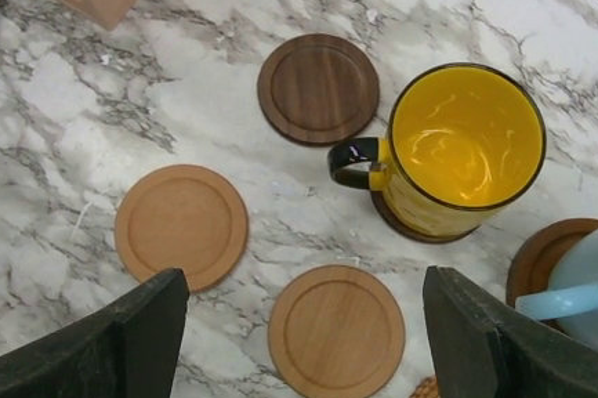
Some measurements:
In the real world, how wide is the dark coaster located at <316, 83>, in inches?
Side to side, the width of the dark coaster located at <316, 83> is about 3.5 in.

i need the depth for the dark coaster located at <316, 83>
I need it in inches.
The z-distance from the camera to the dark coaster located at <316, 83> is 15.8 in.

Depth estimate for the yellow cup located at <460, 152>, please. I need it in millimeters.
The yellow cup located at <460, 152> sits 380 mm from the camera.

